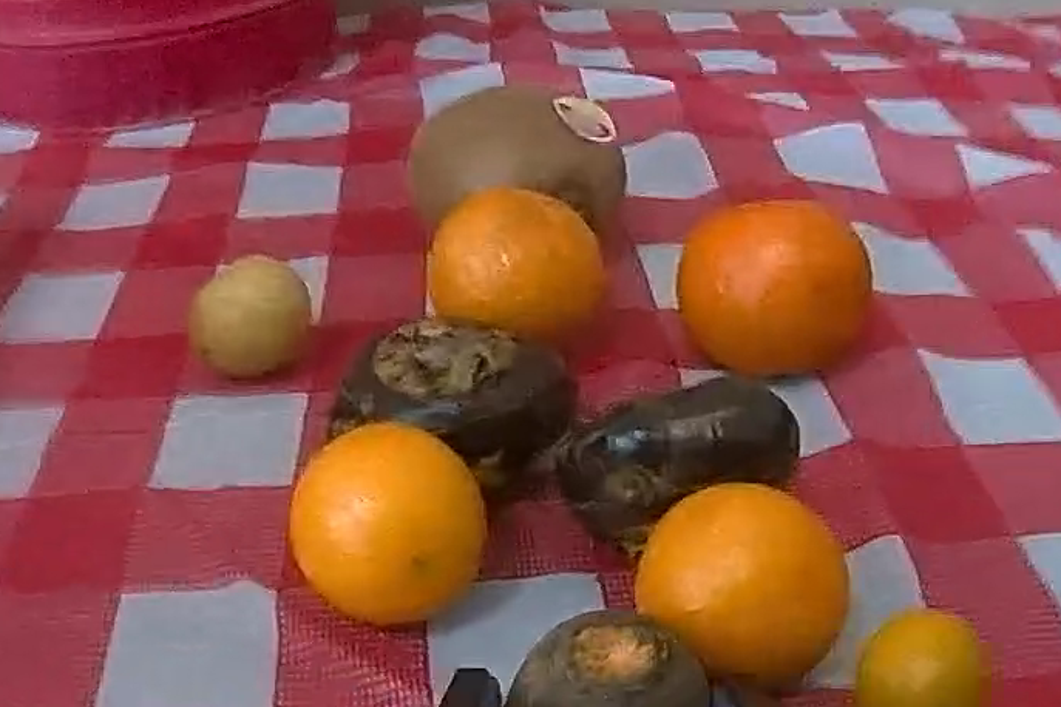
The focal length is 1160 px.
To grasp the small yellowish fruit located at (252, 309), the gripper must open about 2.7 cm.
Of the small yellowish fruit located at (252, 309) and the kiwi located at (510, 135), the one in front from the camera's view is the small yellowish fruit.
